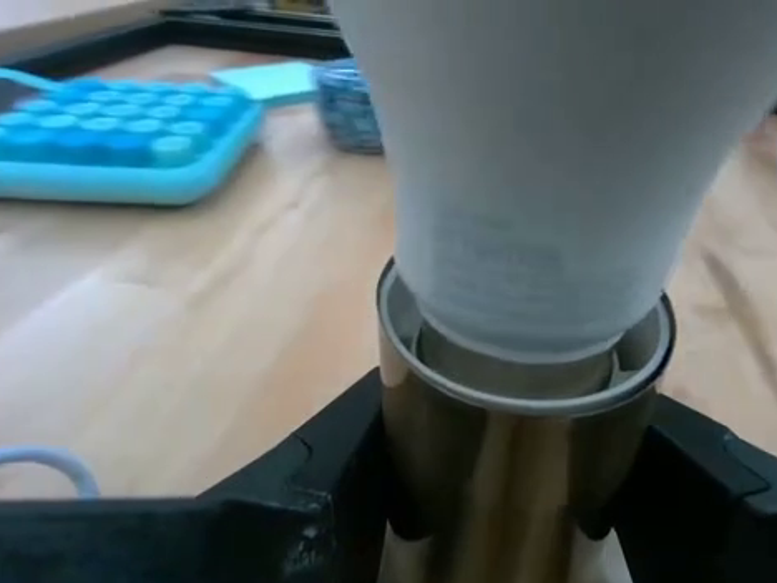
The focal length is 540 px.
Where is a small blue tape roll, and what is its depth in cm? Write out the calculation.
Position in the image: (344, 105)
Edge pixels: (333, 63), (358, 152)
Size in the image = √((358 - 333)² + (152 - 63)²) = 92 px
Actual size ≈ 4.8 cm
Depth = focal length × actual size / size in the image = 540 × 4.8 / 92 = 28.2 cm
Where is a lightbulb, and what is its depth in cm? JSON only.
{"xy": [566, 108], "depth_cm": 4.3}
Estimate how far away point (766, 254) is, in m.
0.232
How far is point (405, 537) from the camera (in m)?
0.084
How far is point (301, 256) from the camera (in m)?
0.212
